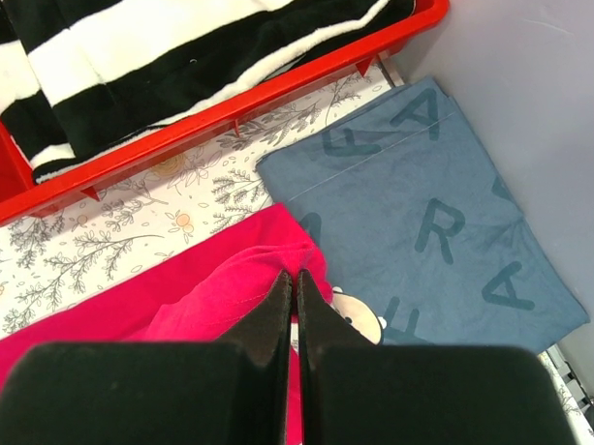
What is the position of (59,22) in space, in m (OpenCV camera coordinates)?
(-0.207, -0.175, 0.333)

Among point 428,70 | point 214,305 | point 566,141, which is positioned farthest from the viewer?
point 428,70

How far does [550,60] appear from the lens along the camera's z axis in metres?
0.287

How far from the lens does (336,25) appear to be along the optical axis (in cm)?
34.9

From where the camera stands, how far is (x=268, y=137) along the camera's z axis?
389 mm

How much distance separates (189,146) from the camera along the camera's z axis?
1.221 feet

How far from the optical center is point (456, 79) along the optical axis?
380mm

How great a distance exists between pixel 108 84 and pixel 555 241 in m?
0.442

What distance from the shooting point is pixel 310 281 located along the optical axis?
0.131 meters

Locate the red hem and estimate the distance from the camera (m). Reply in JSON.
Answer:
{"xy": [221, 288], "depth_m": 0.161}

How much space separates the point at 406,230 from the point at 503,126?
13.4 centimetres

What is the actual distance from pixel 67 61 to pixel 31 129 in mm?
68

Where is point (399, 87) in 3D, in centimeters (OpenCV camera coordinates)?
(11.0, -14.5, 40.8)

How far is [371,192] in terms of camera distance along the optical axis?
35.9 cm

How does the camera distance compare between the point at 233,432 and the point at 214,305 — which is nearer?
the point at 233,432

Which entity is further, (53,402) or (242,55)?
(242,55)

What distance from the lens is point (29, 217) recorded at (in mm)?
350

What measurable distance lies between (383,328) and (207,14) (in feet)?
1.075
